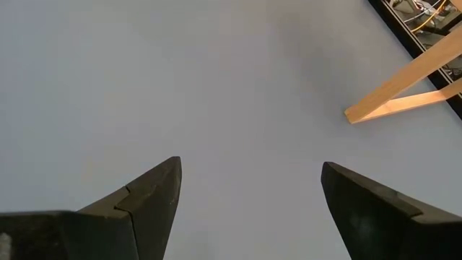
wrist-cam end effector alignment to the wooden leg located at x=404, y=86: right by 17 centimetres, then up by 1 centimetre
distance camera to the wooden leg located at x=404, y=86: 25 centimetres
